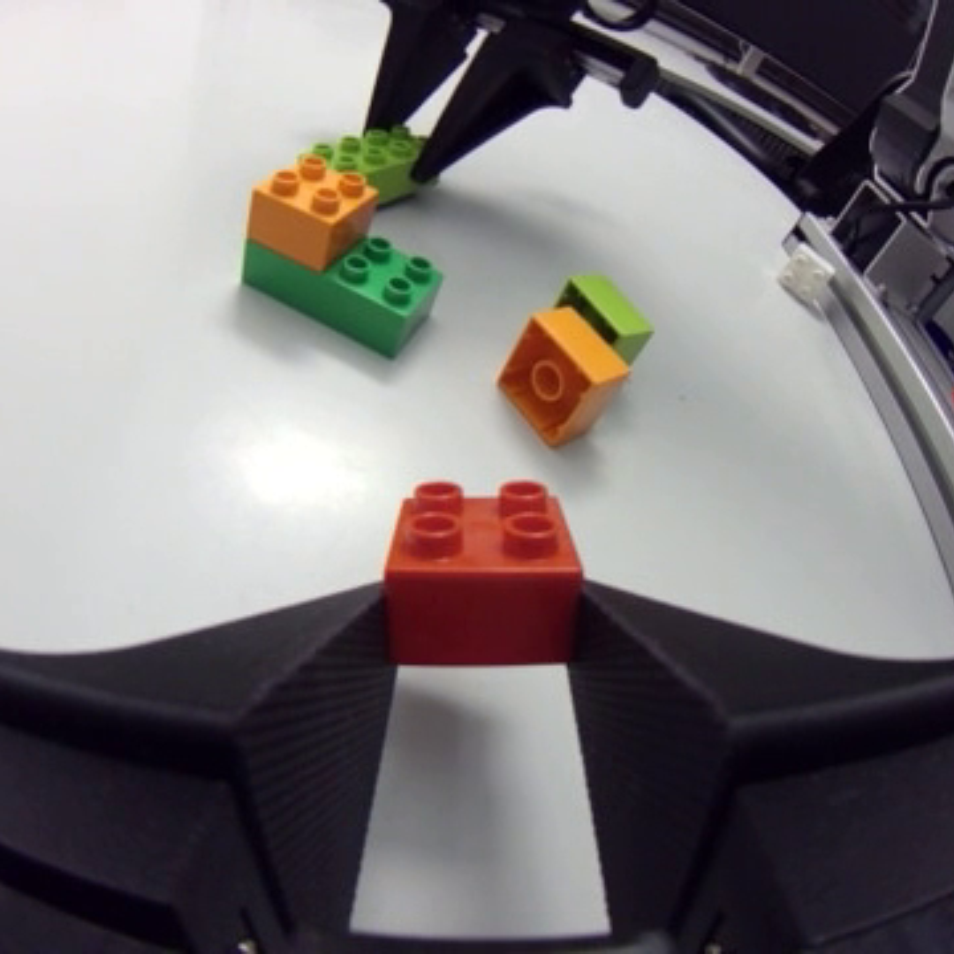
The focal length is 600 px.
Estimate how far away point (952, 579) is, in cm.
23.2
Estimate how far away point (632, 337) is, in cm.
20.0
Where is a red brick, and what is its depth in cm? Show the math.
Location: (486, 565)
Endpoints: (384, 577), (581, 571)
Apparent span = √((581 − 384)² + (577 − 571)²) = 197 px
Physical span ≈ 3.2 cm
Distance = focal length × physical span ÷ apparent span = 600 × 3.2 ÷ 197 = 9.7 cm
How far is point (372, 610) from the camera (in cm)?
8.8
